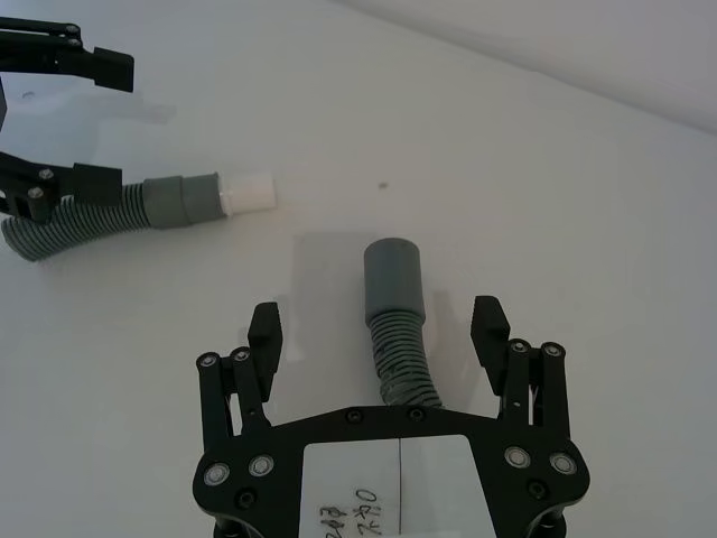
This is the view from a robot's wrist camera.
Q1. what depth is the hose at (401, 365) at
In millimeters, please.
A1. Approximately 167 mm.

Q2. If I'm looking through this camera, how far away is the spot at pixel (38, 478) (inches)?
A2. Approximately 7.0 in.

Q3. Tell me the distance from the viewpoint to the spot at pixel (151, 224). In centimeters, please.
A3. Approximately 22.0 cm.

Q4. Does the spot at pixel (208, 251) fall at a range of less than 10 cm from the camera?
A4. No.

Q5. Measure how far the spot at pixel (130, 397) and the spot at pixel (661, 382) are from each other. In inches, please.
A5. Approximately 9.6 in.

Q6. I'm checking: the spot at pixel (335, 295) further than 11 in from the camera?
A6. No.

